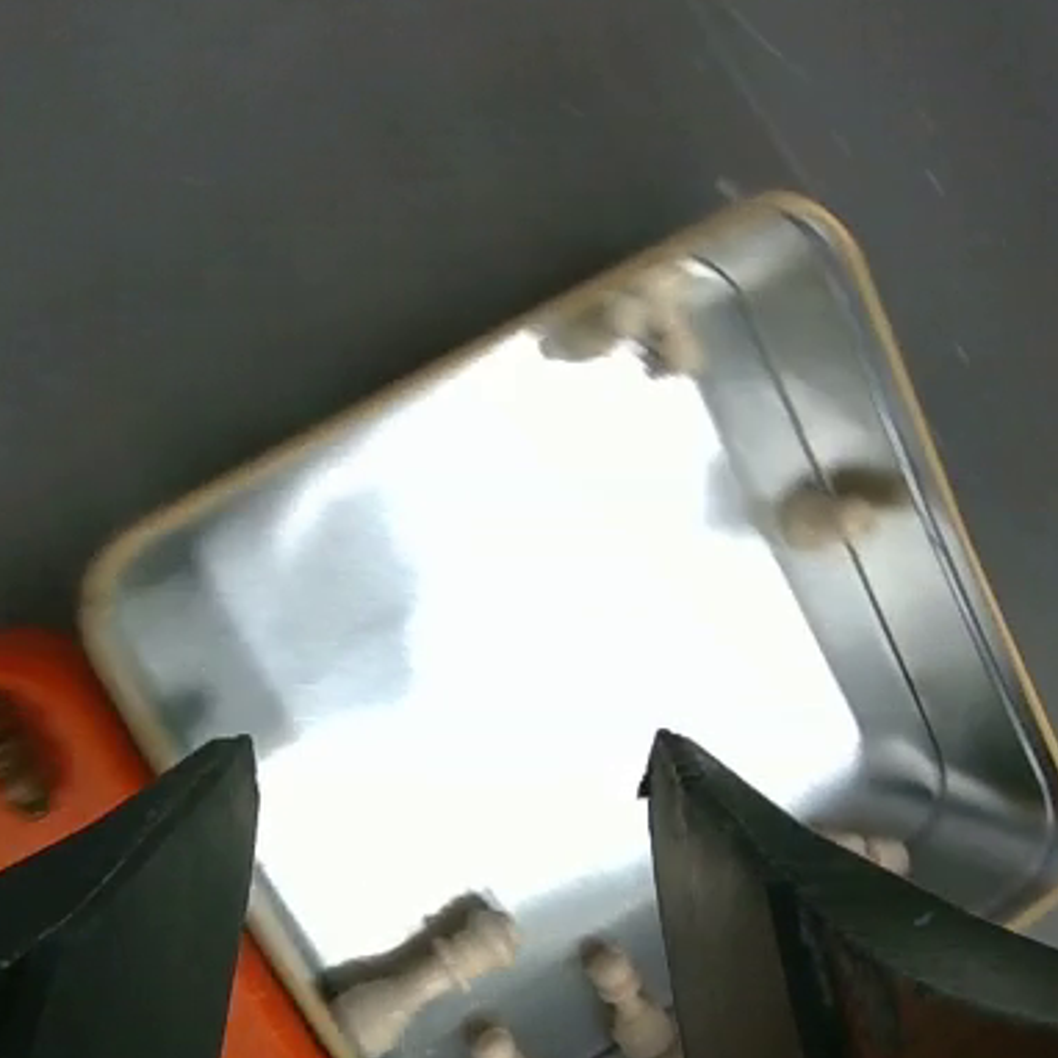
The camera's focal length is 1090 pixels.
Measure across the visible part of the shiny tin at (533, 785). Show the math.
True size: about 18.0 cm
Opposite edges: (256, 935), (972, 548)
Size in the image = sqrt((972 - 256)^2 + (935 - 548)^2) = 814 px
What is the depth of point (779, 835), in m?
0.104
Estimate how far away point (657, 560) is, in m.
0.287
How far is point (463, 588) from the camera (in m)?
0.275
